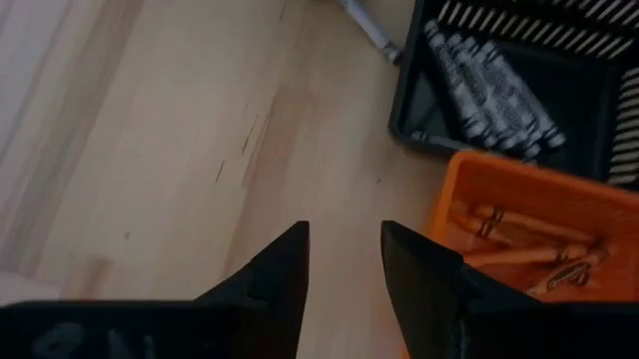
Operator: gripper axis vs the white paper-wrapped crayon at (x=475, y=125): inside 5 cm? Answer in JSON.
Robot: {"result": false}
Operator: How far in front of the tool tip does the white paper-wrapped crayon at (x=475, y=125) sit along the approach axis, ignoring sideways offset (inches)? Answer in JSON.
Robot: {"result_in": 4}
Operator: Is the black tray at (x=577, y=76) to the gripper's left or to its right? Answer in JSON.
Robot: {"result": "right"}
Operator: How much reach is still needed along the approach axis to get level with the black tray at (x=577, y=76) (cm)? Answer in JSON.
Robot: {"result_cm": 13}
